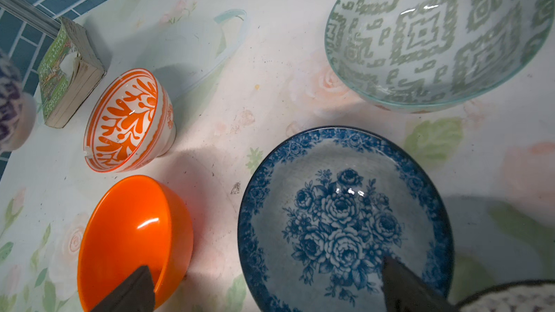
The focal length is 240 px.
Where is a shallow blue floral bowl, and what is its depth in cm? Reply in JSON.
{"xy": [341, 204], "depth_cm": 17.9}
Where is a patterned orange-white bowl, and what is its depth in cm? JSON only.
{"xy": [130, 134], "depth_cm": 28.9}
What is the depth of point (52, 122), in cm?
41.6
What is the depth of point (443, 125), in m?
0.176
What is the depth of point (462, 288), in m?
0.145
